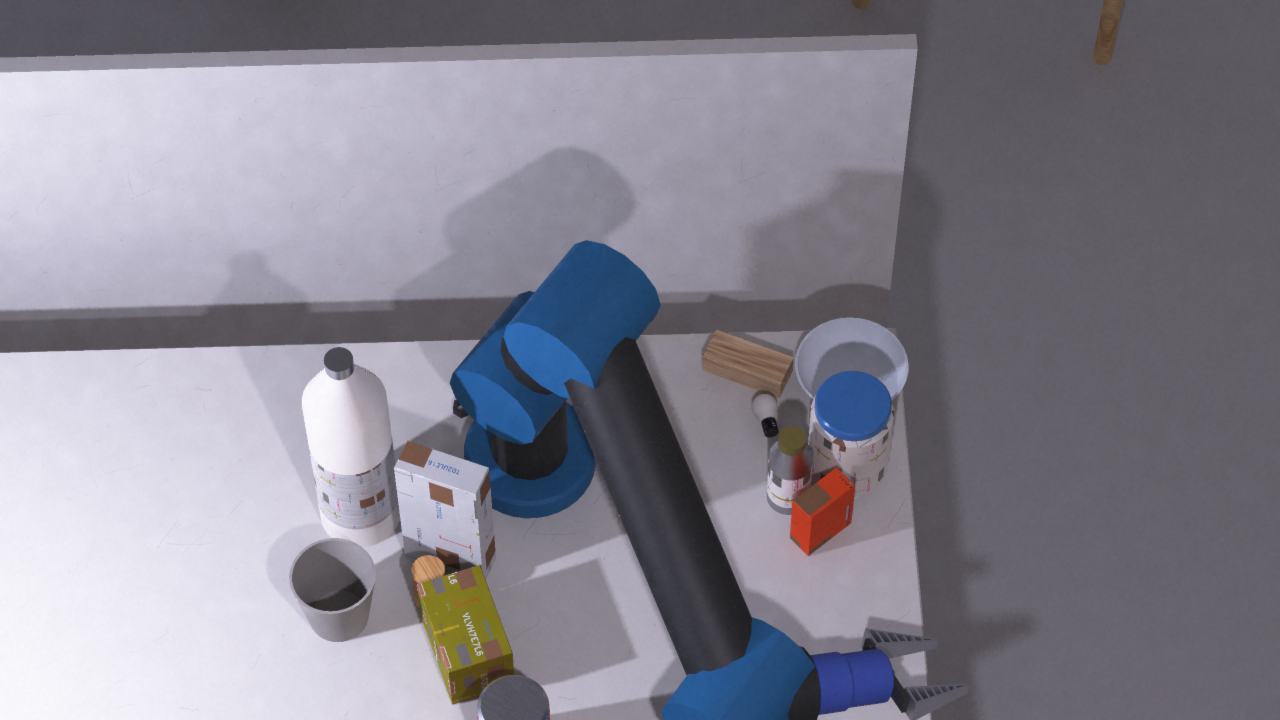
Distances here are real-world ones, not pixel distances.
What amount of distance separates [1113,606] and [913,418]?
39.8cm

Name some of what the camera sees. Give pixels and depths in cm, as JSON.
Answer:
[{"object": "bottle", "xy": [351, 450], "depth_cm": 339.9}, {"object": "cup", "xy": [334, 587], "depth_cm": 353.2}]

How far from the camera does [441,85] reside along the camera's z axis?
3.54 m

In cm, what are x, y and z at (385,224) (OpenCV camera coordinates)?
(-29.1, -15.5, 375.8)

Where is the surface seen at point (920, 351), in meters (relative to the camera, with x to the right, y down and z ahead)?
(0.402, -0.012, 4.709)

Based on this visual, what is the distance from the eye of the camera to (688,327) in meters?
3.96

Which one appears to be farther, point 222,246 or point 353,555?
point 222,246

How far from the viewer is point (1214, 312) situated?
4.74 m

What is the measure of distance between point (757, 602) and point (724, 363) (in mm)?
289

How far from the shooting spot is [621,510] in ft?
10.77

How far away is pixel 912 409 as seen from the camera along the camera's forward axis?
15.277 feet

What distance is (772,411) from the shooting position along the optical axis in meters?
3.64

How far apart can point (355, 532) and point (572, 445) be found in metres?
0.26

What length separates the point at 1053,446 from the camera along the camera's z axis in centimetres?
462.3

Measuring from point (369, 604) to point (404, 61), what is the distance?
579 millimetres

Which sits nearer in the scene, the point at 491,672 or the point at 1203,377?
the point at 491,672

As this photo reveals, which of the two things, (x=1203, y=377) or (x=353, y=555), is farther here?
(x=1203, y=377)

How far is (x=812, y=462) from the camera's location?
353.3 centimetres
